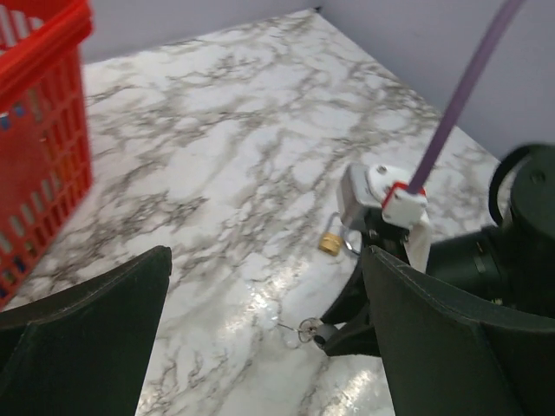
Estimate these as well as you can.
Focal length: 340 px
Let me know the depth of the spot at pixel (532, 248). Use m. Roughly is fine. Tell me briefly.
0.19 m, roughly.
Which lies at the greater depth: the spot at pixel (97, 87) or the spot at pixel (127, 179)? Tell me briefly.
The spot at pixel (97, 87) is more distant.
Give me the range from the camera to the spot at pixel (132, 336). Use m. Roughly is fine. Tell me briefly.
It's 0.11 m away.
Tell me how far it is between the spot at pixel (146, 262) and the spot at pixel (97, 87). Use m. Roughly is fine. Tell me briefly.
0.53 m
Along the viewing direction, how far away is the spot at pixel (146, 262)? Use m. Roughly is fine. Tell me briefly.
0.13 m.
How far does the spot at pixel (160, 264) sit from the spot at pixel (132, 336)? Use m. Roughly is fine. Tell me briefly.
Straight line: 0.03 m.
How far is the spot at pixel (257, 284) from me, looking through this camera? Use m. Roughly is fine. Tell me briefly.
Maybe 0.43 m.
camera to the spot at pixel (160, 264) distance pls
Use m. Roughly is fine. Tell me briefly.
Roughly 0.14 m from the viewpoint.
